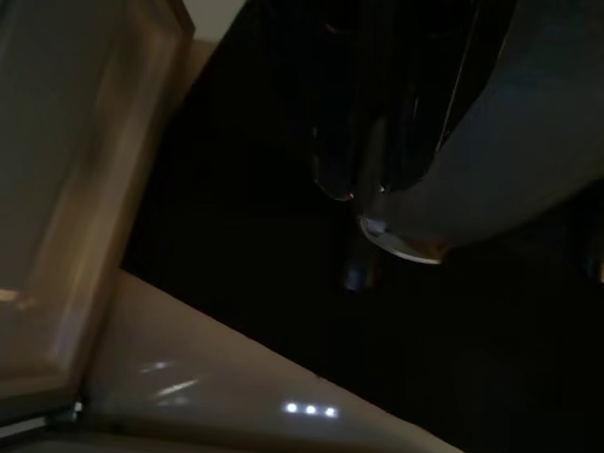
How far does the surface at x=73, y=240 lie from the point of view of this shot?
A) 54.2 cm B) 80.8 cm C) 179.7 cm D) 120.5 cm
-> A
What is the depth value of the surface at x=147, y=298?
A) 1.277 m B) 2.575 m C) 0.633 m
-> C
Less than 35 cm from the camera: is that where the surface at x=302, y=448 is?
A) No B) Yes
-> A
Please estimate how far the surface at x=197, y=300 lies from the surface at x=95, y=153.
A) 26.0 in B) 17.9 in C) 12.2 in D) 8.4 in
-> D
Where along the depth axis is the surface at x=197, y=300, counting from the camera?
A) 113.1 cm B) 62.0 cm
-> B
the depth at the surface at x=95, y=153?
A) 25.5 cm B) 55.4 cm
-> B
